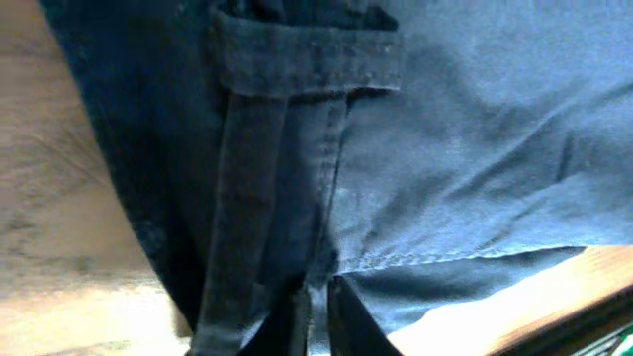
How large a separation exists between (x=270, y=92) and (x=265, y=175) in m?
0.019

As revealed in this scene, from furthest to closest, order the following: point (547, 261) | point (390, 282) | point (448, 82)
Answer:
1. point (547, 261)
2. point (390, 282)
3. point (448, 82)

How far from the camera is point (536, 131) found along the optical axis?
11.0 cm

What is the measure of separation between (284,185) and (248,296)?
1.25 inches

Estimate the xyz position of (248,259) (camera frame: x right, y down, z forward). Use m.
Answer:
(-0.018, 0.021, 0.082)

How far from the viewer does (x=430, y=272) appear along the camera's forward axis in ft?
0.393

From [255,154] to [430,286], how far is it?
0.088 metres

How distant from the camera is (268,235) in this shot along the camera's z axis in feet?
0.274

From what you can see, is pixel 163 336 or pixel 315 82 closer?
pixel 315 82

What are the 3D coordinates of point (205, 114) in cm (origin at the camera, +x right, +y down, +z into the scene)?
(-2.4, -1.4, 6.7)

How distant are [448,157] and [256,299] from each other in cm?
6.9

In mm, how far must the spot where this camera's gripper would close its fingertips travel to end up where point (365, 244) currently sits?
21

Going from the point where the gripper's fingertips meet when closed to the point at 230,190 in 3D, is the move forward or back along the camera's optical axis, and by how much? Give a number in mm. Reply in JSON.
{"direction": "back", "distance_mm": 21}

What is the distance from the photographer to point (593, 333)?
243 millimetres

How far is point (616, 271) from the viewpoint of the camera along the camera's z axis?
0.233 m

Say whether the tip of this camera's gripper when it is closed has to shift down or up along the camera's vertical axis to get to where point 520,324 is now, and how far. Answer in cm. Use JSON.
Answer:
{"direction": "down", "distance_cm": 6.2}

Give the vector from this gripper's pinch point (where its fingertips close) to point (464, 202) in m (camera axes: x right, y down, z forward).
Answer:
(0.050, -0.026, 0.012)

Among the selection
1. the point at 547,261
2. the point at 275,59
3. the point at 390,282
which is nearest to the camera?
the point at 275,59

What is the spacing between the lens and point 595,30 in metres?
0.097

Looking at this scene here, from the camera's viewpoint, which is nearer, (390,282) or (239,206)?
(239,206)

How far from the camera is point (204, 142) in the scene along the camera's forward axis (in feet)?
0.229

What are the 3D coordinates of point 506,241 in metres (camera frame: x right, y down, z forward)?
(0.075, 0.025, 0.127)

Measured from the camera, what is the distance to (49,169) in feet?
0.205

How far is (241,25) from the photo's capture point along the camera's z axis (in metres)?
0.061

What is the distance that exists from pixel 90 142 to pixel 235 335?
0.060m

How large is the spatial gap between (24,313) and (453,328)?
0.178 metres
